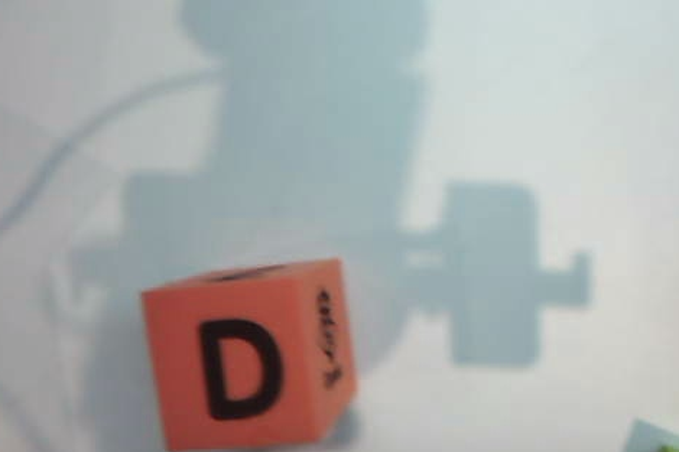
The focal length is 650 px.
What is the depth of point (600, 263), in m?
0.236
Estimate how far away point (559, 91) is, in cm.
23.3
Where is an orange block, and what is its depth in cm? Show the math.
Pixel: (250, 344)
Edges: (154, 370), (350, 345)
Span in pixels = √((350 − 154)² + (370 − 345)²) = 198 px
Real span ≈ 6.6 cm
Distance from the camera = focal length × real span ÷ span in pixels = 650 × 6.6 ÷ 198 = 21.7 cm
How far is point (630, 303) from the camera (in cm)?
23.6
